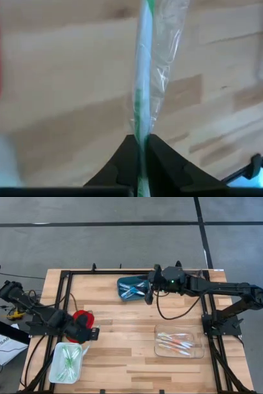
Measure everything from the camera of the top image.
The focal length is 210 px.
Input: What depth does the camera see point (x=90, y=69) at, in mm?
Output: 235 millimetres.
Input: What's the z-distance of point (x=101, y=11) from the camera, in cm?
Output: I'd say 22.3 centimetres.
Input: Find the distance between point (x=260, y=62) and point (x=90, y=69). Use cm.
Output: roughly 31.0 centimetres
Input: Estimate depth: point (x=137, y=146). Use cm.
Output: Depth: 8.9 centimetres.
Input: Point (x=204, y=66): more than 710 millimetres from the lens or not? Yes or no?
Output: No.
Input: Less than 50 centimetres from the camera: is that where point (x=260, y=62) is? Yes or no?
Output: Yes.
